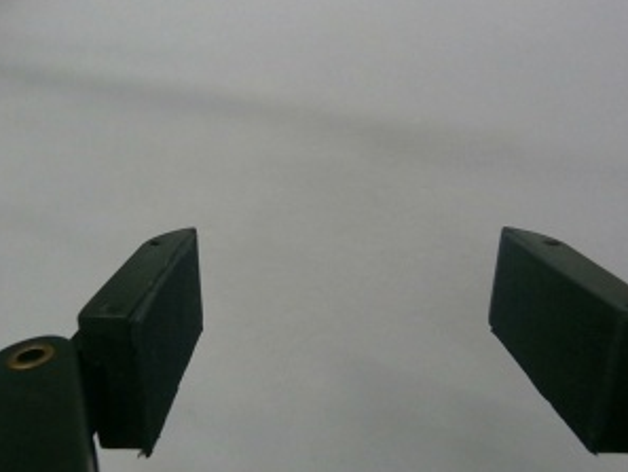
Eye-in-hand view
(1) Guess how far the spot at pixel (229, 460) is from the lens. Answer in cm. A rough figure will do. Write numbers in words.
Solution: Sixteen centimetres.
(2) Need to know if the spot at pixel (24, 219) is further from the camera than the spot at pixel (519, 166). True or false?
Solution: True.
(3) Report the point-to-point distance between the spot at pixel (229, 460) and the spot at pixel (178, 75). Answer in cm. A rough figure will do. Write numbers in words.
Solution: Twenty centimetres.
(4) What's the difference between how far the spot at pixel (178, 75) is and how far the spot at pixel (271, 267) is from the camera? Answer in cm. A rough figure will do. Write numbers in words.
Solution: Seven centimetres.
